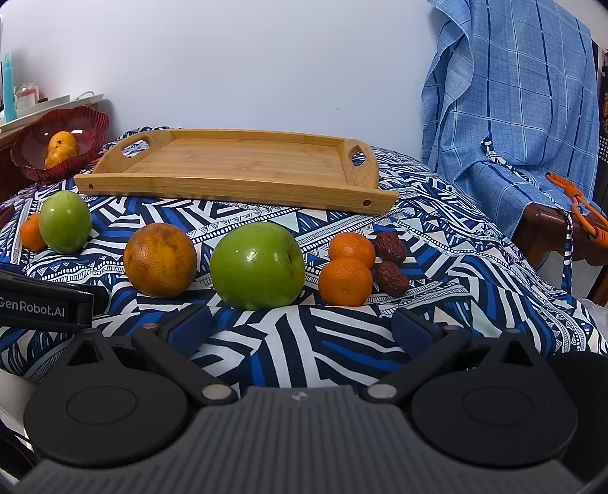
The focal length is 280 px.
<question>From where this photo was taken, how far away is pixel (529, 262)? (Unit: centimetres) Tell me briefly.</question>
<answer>Around 38.4 cm.</answer>
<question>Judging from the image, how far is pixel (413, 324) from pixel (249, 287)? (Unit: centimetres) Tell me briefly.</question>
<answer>approx 8.8 cm</answer>
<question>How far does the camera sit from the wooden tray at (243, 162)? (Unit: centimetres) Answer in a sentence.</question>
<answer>The camera is 37.1 cm from the wooden tray at (243, 162).</answer>
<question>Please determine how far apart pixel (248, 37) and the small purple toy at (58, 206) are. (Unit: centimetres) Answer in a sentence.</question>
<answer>I don't see a small purple toy.</answer>
